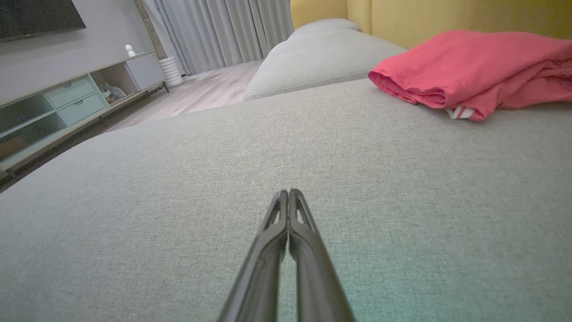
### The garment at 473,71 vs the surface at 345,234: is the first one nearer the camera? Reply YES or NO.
NO

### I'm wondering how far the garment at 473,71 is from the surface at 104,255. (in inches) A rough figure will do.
Straight line: 15 in.

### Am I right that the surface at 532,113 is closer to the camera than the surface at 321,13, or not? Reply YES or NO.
YES

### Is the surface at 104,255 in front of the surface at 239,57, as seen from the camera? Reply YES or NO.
YES

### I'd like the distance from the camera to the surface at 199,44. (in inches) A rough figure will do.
Depth: 134 in.

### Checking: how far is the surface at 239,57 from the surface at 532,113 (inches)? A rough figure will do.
Approximately 153 in.

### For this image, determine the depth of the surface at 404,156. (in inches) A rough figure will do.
Close to 8 in.

